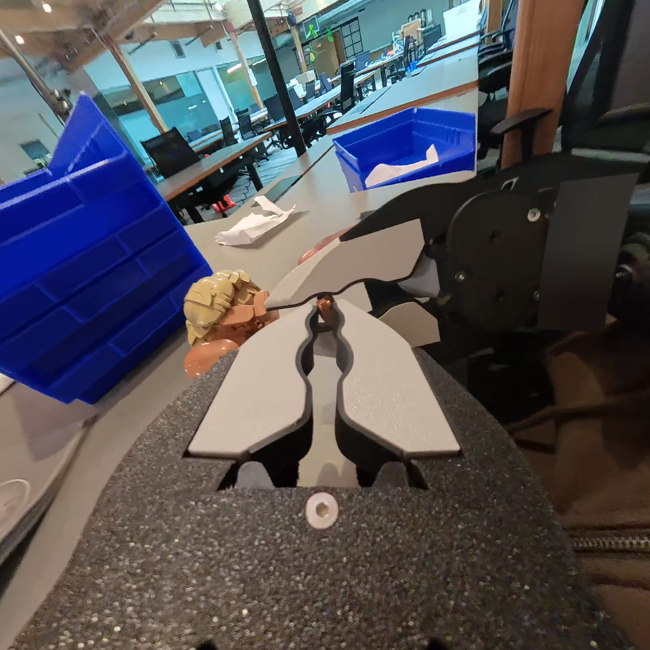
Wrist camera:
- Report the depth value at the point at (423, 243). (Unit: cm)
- Around 13.6 cm
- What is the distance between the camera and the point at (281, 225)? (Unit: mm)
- Around 506 mm
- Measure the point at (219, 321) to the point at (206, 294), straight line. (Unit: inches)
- Around 1.0 in
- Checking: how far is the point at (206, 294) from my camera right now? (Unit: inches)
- Around 9.0 in
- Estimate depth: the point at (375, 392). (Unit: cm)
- Around 7.8 cm
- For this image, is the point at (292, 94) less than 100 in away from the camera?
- No
